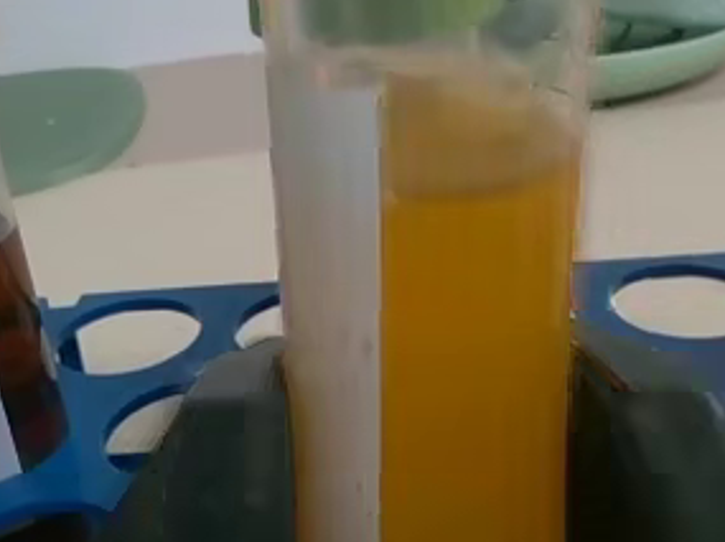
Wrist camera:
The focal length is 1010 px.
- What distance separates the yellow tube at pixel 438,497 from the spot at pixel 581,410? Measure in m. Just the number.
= 0.014
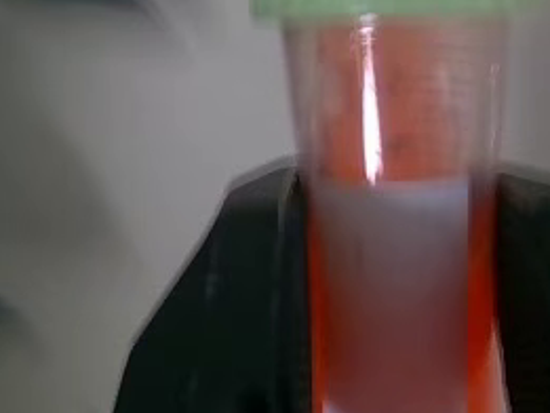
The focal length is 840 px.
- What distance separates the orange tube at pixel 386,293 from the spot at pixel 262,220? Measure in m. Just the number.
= 0.018
